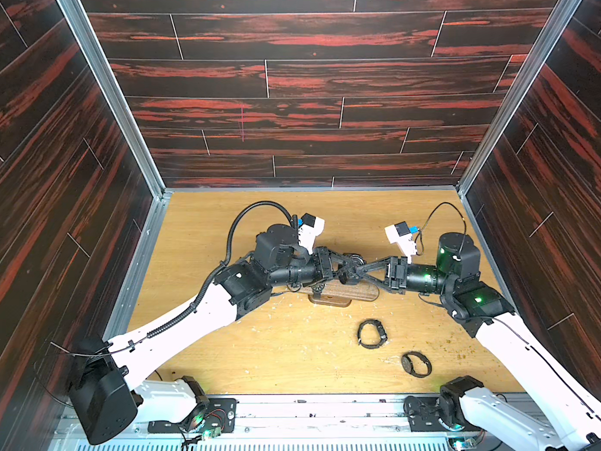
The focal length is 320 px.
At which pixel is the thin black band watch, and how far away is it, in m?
(405, 361), 0.815 m
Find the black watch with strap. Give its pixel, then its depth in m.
(383, 336), 0.838 m
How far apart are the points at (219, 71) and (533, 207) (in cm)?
96.0
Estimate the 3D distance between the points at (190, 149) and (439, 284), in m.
0.886
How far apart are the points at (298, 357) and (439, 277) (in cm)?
44.0
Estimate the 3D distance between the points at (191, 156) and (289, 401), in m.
0.835
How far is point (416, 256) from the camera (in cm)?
65.8
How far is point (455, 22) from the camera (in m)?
0.794
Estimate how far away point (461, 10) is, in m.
0.773
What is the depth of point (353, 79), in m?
0.903
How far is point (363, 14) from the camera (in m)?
0.777
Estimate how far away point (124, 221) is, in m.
1.030
